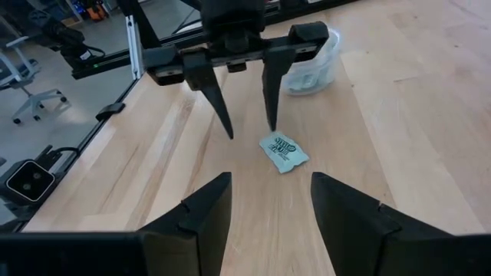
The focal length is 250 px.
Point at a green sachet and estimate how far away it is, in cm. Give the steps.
Pixel: (284, 153)
Endpoints: (270, 160), (294, 142)
Apparent span = √((294 - 270)² + (160 - 142)²) = 30 px
True span ≈ 3.4 cm
Distance = focal length · true span / apparent span = 250 · 3.4 / 30 = 28.3 cm
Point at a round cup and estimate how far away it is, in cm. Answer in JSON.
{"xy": [311, 69], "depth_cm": 30.8}
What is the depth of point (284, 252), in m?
0.199
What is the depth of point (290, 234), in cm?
20.7
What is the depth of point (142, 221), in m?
0.264
